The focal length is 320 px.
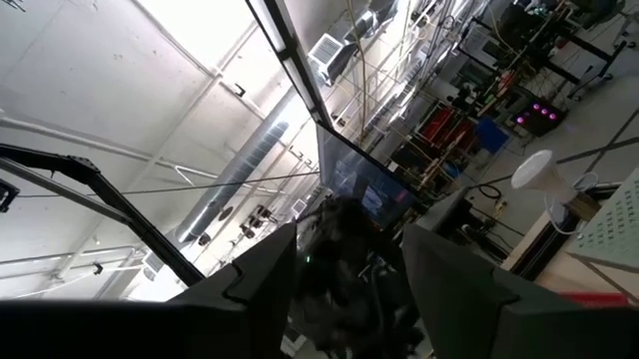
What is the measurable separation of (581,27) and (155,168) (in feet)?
17.399

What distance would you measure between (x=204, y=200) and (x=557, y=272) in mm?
3520

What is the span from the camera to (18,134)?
1.969 metres

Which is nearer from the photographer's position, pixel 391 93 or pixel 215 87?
pixel 215 87

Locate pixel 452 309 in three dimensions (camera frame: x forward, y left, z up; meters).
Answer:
(0.074, -0.031, -0.029)

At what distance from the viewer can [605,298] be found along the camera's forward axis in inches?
16.66

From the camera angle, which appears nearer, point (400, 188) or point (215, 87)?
point (400, 188)

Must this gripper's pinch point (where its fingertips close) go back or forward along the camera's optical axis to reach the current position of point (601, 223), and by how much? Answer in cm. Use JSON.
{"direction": "forward", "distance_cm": 26.1}

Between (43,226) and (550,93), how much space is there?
5913 millimetres

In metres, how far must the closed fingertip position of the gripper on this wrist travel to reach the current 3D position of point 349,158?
1.095

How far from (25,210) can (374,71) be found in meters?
4.555

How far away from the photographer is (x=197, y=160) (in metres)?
3.605

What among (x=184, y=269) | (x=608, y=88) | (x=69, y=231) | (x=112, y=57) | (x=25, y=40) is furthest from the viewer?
(x=608, y=88)

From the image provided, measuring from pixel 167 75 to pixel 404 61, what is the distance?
12.374 ft

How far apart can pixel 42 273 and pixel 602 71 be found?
20.189 ft

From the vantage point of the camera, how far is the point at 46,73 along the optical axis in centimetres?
189.2

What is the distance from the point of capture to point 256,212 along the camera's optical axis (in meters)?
5.208

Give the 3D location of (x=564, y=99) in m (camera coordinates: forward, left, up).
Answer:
(4.228, -3.218, 1.085)

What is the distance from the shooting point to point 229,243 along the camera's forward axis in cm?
497.6

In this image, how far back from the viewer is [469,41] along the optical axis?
478.9cm

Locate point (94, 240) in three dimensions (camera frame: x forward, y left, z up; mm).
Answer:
(3101, 2175, -572)

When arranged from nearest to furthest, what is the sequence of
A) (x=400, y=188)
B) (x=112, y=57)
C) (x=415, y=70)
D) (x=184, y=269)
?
(x=184, y=269), (x=400, y=188), (x=112, y=57), (x=415, y=70)

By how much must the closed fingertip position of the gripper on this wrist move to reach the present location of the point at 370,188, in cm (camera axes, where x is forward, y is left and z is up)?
(115.4, -18.7, -1.0)

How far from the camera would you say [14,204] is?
2266 mm

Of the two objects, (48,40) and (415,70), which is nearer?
(48,40)

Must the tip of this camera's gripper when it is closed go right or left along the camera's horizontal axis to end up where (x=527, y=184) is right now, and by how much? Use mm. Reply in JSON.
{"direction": "right", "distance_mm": 377}

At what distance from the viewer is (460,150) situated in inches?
193.52
